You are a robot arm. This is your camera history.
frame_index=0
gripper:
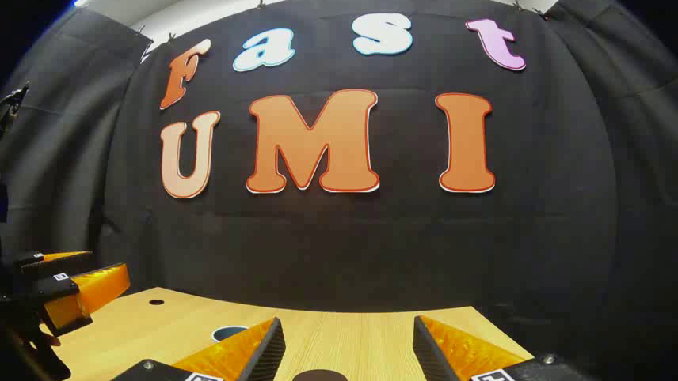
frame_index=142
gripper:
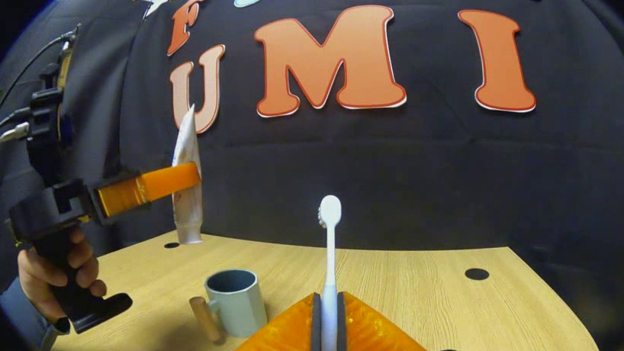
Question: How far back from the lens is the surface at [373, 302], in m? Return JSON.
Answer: {"result_m": 0.321}

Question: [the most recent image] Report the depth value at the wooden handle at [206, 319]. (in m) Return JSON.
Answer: {"result_m": 0.212}

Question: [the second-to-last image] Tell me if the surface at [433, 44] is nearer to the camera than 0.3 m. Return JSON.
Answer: {"result": false}

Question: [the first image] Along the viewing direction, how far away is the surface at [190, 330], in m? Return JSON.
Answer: {"result_m": 0.411}

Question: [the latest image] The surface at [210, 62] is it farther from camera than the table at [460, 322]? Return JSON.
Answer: {"result": true}

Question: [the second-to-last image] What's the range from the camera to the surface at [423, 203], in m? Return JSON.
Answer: {"result_m": 0.598}

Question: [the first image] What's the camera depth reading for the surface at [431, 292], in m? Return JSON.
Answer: {"result_m": 0.594}

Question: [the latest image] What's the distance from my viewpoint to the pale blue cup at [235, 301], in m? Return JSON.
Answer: {"result_m": 0.230}

